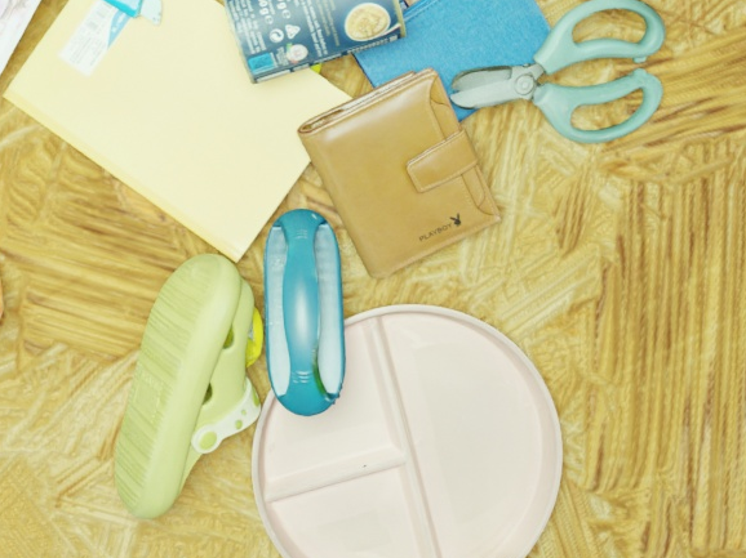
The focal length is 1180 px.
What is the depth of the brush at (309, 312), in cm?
81.6
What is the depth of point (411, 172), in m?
0.822
